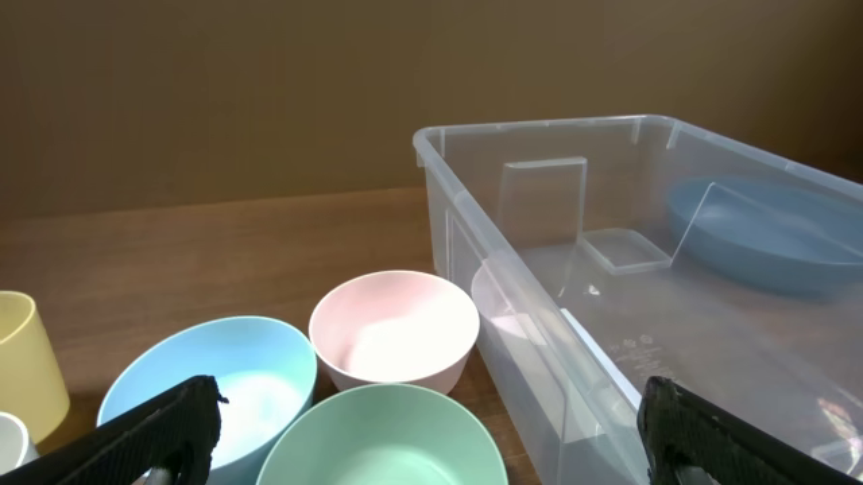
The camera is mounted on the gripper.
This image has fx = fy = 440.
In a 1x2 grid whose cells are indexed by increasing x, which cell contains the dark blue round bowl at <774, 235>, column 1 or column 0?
column 1
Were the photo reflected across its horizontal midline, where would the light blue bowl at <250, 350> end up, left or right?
left
